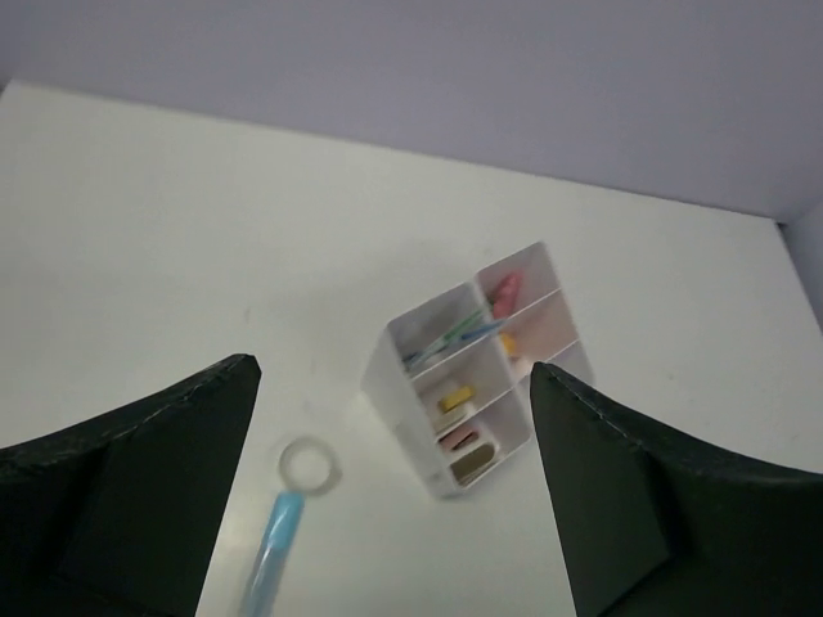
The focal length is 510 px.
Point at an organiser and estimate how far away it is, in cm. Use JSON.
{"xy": [467, 337], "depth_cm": 45.7}
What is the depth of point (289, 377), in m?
0.50
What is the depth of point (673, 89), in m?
0.59
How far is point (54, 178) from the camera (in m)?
0.53
